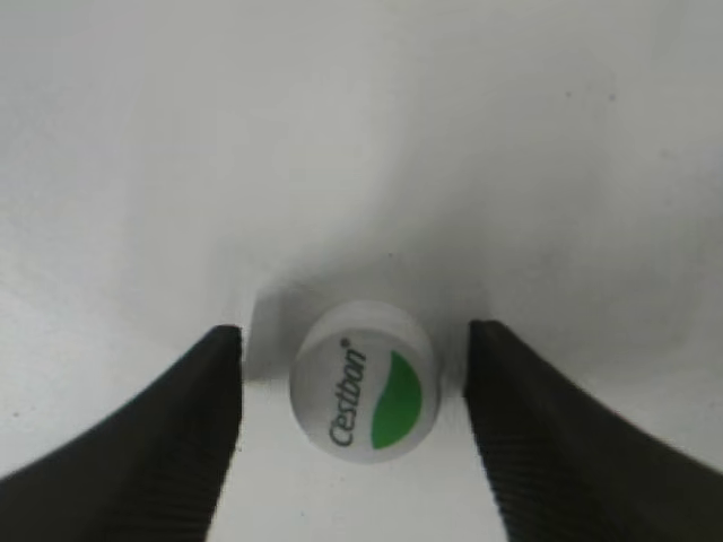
> How far the fingers are from the bottle located at (365, 372) (inches)? Just the number.
0.4
